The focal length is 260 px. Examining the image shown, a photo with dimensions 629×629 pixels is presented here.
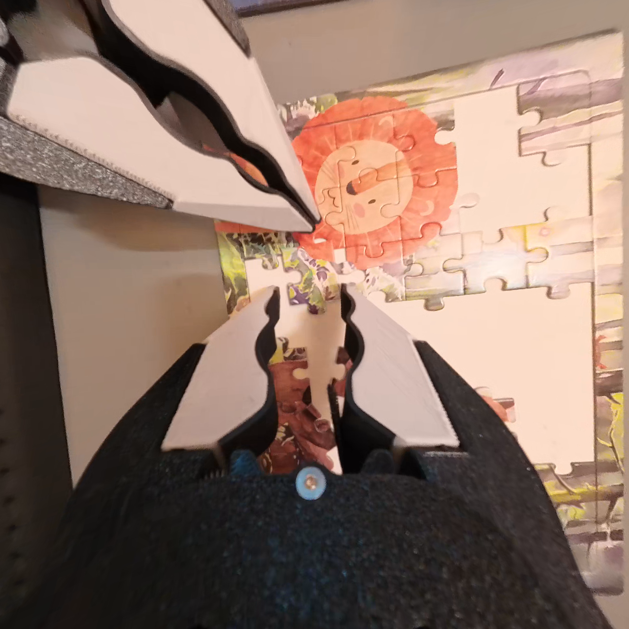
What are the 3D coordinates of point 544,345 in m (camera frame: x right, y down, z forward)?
(0.126, 0.017, 0.145)

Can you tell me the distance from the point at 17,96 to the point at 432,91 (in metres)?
0.167

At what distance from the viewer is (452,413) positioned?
0.069 m

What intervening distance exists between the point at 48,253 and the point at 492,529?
0.265m

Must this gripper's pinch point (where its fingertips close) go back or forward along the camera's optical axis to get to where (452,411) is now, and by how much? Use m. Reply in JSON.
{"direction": "back", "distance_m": 0.083}

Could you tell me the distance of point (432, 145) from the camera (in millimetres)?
142

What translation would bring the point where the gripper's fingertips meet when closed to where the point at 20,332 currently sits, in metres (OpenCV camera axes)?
(-0.193, 0.027, 0.022)

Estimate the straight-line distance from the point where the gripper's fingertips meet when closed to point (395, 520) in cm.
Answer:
11.9

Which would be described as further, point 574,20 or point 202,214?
point 574,20

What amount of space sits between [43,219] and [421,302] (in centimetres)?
25.3

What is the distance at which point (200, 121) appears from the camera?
0.412 feet

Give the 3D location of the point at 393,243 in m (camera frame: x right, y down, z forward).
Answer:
(0.045, -0.040, 0.150)

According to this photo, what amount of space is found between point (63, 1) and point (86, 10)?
14.0cm

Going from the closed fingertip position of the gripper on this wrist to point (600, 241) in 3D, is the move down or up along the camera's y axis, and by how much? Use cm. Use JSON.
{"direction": "up", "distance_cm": 2.2}

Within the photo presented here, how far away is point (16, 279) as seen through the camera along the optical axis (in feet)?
0.563

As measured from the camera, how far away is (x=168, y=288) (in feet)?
0.564

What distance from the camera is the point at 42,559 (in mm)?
190

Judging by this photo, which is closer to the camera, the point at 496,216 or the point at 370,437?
the point at 370,437

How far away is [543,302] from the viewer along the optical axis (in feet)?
0.467

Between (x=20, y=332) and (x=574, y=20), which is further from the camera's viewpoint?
(x=20, y=332)

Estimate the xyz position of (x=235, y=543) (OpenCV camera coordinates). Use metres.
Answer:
(-0.013, 0.038, 0.044)

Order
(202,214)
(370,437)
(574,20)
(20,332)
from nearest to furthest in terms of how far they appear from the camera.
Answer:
(370,437)
(202,214)
(574,20)
(20,332)

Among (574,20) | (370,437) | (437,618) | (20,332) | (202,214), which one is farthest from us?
(20,332)

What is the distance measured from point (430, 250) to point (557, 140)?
79 mm

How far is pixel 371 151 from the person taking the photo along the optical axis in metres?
0.147

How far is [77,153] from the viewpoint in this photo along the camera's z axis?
75mm

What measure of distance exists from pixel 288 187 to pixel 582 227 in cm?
15.1
